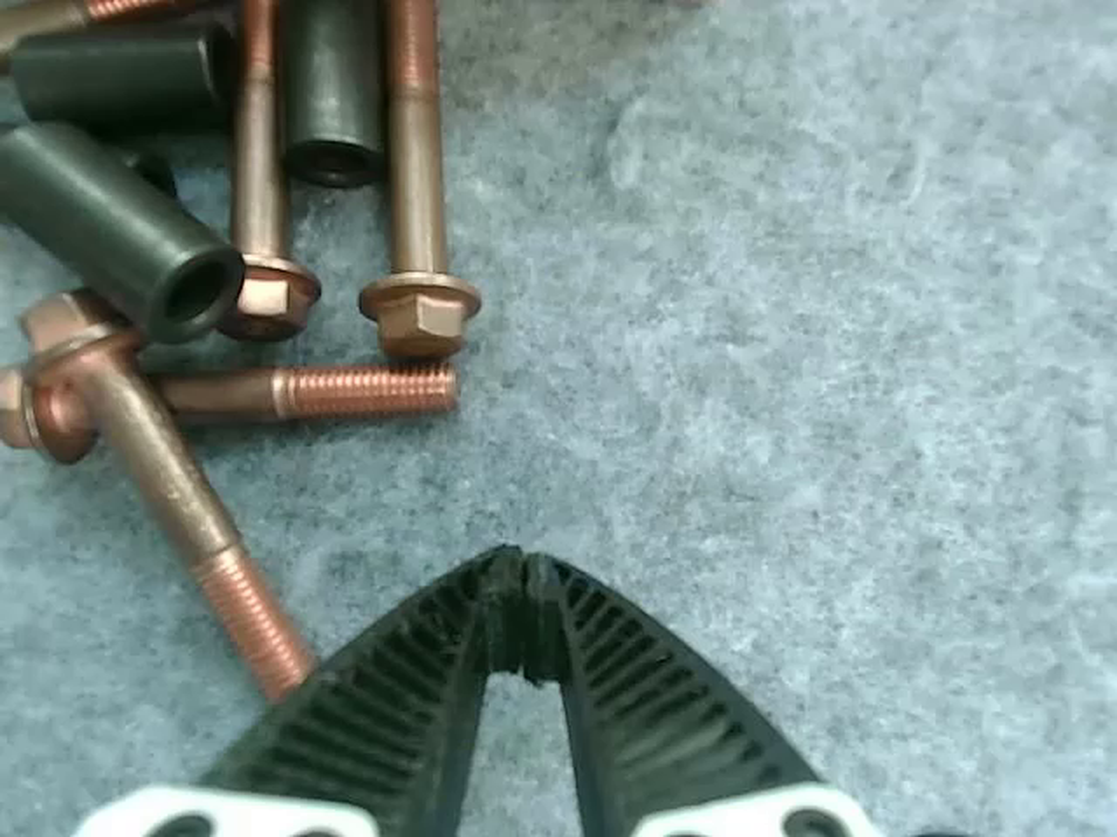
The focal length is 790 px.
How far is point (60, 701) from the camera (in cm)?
13.4
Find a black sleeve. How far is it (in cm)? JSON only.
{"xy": [109, 222], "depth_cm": 11.4}
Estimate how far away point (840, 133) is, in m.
0.148
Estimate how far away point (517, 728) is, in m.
0.133
